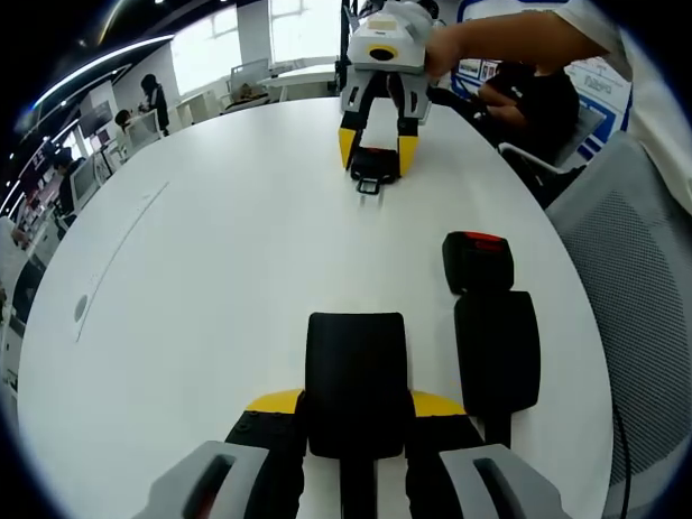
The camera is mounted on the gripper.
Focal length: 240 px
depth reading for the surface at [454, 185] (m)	0.255
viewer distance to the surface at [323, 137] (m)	0.349
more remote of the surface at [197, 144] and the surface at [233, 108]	surface at [233, 108]
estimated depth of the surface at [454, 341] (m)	0.140
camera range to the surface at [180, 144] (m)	0.458
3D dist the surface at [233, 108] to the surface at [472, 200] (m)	2.675
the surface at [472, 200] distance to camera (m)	0.238
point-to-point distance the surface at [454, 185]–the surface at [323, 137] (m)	0.219
